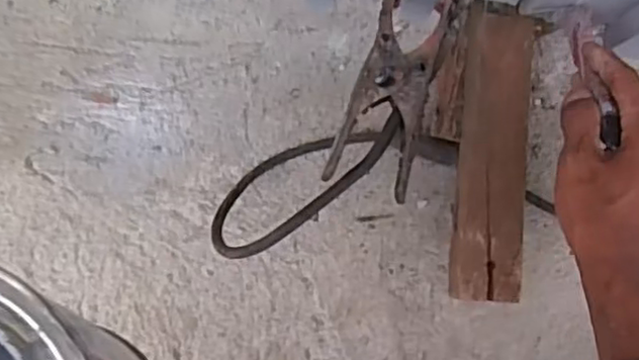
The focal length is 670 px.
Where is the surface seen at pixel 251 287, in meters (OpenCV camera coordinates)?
(-0.059, 0.095, 0.607)

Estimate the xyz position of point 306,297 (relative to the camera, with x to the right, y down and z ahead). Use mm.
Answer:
(-10, 105, 606)

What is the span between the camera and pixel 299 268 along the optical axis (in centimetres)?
60.6

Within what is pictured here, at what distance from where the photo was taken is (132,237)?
60.8 centimetres

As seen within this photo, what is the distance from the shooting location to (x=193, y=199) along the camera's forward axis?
0.606m

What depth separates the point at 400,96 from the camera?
1.438ft

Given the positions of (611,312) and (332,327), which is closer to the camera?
(611,312)

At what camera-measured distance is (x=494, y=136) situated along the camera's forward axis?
0.524 meters

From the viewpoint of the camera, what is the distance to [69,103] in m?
0.612

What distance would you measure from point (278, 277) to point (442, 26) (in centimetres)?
27.7

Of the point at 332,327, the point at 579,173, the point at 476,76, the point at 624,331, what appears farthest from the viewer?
the point at 332,327

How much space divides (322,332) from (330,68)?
0.238m

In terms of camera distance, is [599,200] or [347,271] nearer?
[599,200]

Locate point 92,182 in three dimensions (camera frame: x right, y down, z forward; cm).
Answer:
(-19.7, 0.1, 60.9)

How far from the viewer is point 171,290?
1.989 feet

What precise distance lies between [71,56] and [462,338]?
1.418 feet

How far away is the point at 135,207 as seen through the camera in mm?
608

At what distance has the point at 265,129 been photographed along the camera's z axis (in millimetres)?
608

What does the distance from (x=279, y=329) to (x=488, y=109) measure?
10.53 inches

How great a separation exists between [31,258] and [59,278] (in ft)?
0.095

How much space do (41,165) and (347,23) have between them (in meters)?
0.296

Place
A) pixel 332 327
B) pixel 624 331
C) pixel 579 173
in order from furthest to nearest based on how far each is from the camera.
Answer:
pixel 332 327 > pixel 579 173 > pixel 624 331

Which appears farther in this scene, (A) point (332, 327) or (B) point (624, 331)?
(A) point (332, 327)
